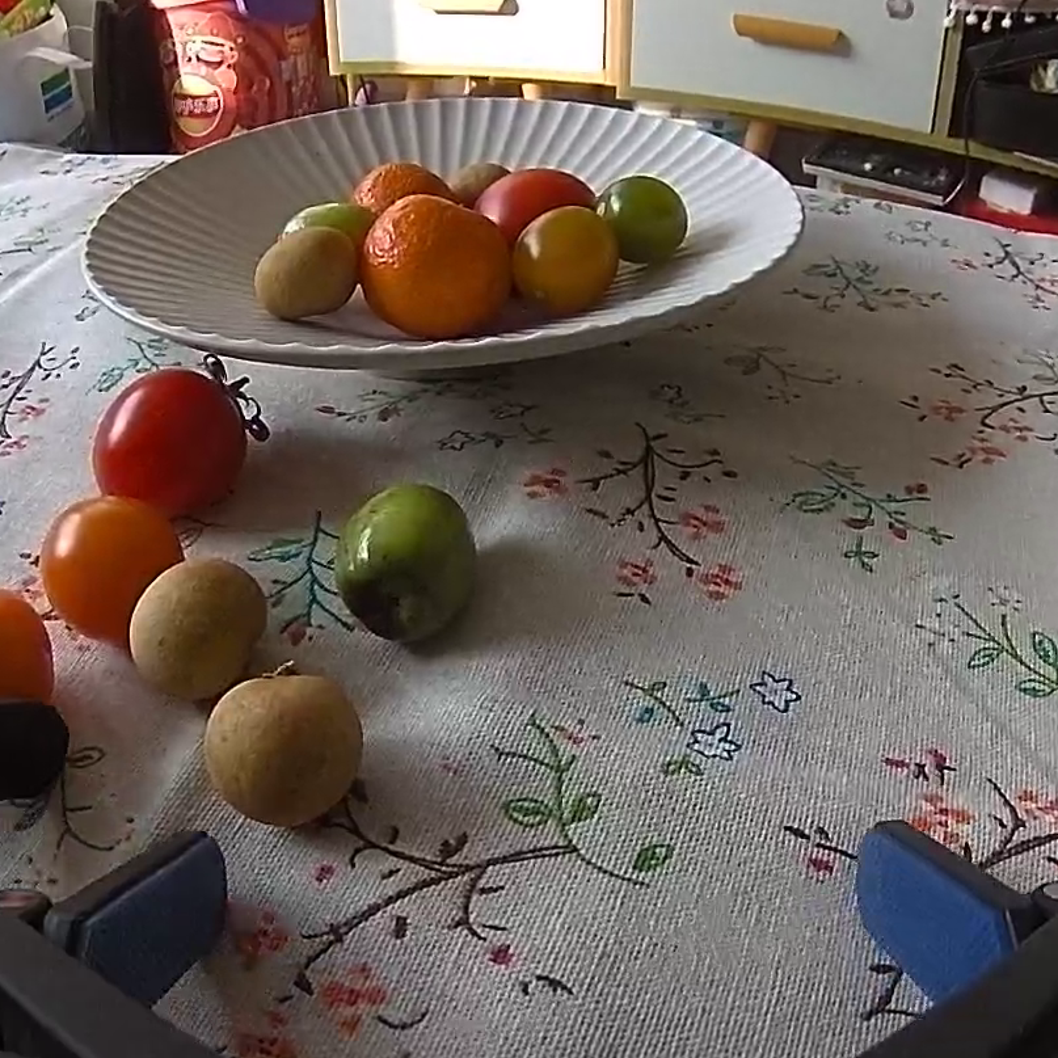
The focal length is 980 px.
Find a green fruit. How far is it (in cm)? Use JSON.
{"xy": [405, 551], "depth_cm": 17.2}
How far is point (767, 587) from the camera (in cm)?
19.5
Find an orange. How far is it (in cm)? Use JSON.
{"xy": [434, 266], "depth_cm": 23.6}
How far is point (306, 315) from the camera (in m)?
0.25
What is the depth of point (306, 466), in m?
0.23
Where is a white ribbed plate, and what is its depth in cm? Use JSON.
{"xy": [172, 254], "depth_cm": 25.9}
